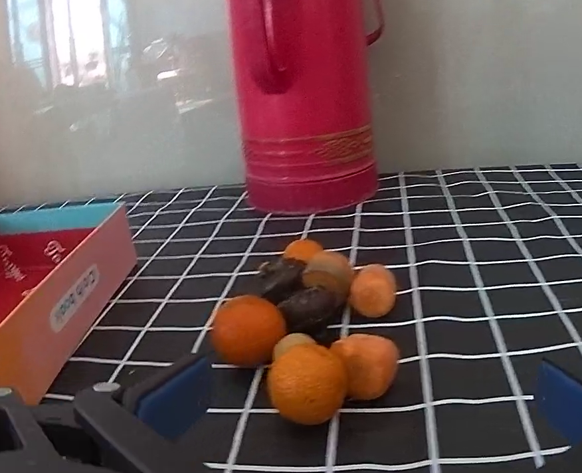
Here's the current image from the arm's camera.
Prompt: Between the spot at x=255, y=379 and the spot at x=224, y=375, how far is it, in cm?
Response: Around 1.9 centimetres.

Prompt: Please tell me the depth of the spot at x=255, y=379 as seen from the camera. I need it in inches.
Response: Around 10.3 inches.

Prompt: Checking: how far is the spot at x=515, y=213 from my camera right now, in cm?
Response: Around 42.3 centimetres.

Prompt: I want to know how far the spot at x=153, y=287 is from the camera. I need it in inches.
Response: Around 15.0 inches.

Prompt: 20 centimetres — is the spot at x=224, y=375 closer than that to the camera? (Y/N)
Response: N.

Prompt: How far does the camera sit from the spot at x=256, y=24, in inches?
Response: Around 16.1 inches.

